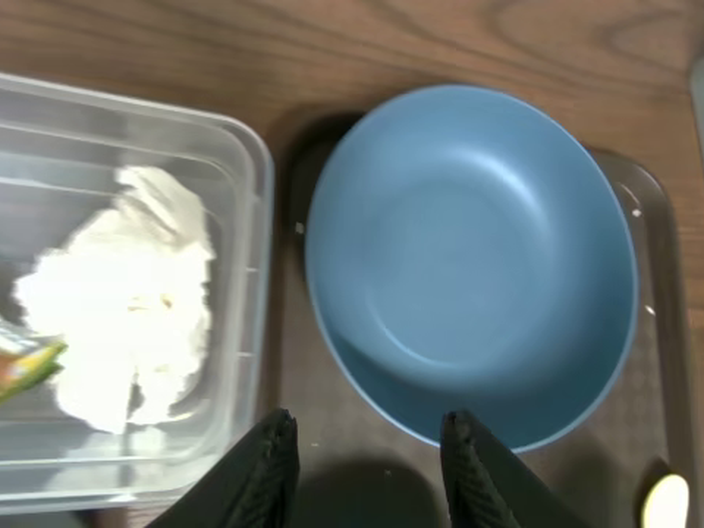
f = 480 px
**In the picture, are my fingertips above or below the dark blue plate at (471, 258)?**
Below

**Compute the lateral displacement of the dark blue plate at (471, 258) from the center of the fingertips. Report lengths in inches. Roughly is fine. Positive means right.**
3

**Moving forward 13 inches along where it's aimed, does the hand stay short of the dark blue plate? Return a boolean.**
False

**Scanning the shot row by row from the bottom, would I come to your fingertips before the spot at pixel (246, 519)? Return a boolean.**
False

